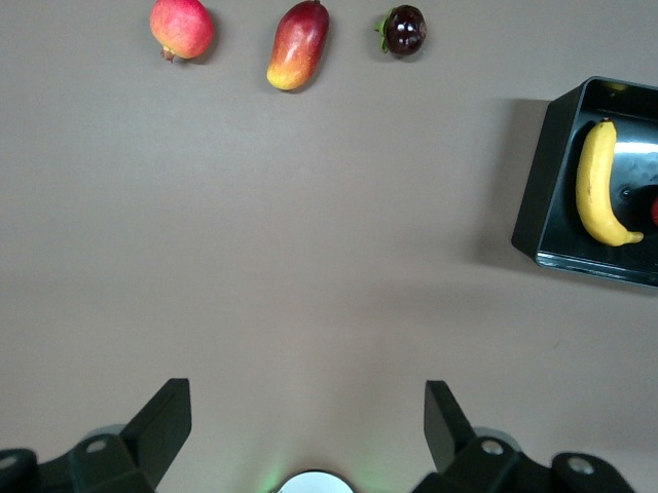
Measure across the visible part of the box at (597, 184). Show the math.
Physical size ≈ 28.1 cm
Endpoints: (582, 272), (617, 80)
Apparent size = sqrt((617 - 582)^2 + (272 - 80)^2) = 195 px
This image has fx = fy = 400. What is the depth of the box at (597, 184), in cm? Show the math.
Distance = focal length * physical size / apparent size = 400 * 28.1 / 195 = 57.6 cm
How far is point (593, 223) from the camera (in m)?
0.573
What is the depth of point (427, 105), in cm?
58.6
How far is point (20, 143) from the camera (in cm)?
61.2
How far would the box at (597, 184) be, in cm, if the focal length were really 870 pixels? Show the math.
Distance = focal length * physical size / apparent size = 870 * 28.1 / 195 = 125.4 cm
